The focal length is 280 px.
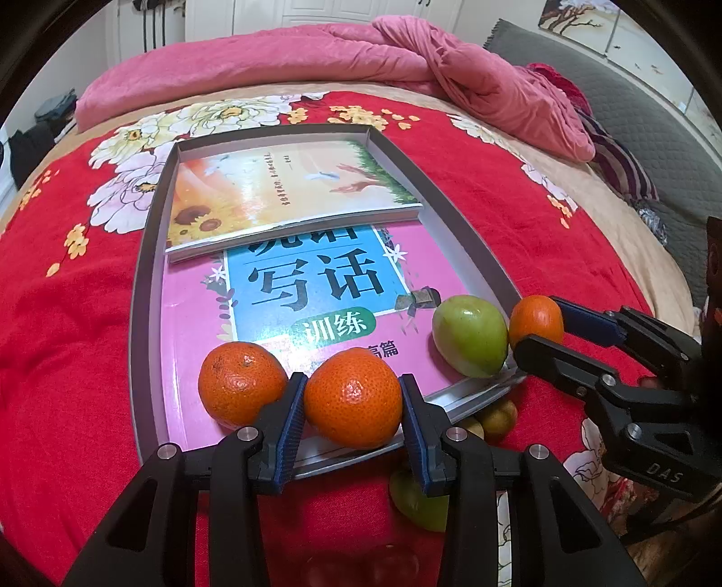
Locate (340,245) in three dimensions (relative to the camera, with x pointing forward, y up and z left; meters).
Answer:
(0.193, 0.045, 0.011)

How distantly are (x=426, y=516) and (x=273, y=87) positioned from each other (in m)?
0.669

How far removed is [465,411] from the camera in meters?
0.114

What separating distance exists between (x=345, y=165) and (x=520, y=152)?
439mm

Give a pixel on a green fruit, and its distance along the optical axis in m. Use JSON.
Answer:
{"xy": [469, 337], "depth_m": 0.133}

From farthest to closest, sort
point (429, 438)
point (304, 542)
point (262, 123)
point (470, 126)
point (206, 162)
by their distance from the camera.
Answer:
point (470, 126) > point (262, 123) > point (206, 162) > point (304, 542) > point (429, 438)

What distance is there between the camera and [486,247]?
0.181m

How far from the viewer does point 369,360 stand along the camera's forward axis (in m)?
0.108

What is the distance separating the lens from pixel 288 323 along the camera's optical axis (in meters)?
0.155

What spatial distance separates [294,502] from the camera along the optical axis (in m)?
0.108

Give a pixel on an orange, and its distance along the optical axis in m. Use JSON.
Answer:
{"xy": [353, 402], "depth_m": 0.094}

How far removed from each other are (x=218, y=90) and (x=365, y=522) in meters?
0.700

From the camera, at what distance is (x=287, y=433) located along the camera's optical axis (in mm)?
79

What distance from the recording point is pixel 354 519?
0.108 metres

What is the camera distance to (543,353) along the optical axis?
0.346 ft

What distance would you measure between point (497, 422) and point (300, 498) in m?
0.112

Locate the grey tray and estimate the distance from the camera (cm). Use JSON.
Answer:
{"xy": [145, 289], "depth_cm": 12.8}

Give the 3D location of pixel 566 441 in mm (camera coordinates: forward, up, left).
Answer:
(139, -94, -150)

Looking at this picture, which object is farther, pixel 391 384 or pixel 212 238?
pixel 212 238

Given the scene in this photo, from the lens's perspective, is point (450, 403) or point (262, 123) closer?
point (450, 403)
